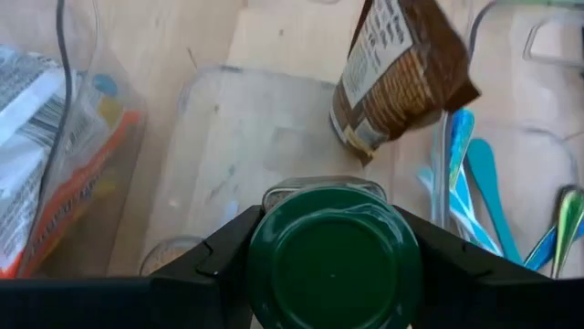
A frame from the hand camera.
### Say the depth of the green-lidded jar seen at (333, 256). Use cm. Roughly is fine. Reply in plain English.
Roughly 7 centimeters from the viewpoint.

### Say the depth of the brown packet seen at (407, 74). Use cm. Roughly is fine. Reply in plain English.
Roughly 12 centimeters from the viewpoint.

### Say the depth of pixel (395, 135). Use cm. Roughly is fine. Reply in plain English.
Roughly 15 centimeters from the viewpoint.

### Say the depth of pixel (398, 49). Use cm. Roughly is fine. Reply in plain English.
Roughly 12 centimeters from the viewpoint.

